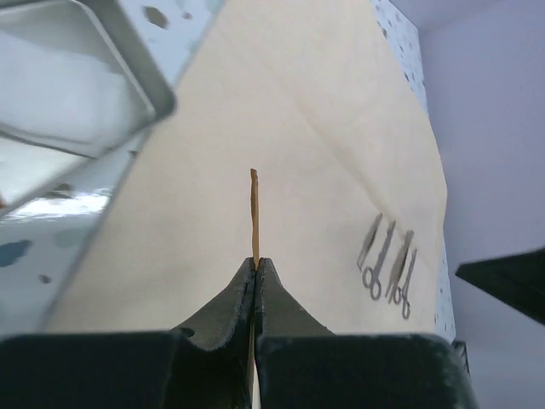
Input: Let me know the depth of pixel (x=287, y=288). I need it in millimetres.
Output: Maybe 317 millimetres.
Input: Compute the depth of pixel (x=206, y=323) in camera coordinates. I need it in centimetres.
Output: Maybe 7.9 centimetres.
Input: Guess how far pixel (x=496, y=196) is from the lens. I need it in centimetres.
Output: Maybe 71.1 centimetres.
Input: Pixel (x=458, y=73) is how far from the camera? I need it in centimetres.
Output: I'd say 74.0 centimetres.
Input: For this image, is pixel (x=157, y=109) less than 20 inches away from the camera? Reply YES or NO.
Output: YES
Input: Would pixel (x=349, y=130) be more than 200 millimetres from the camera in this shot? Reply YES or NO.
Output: YES
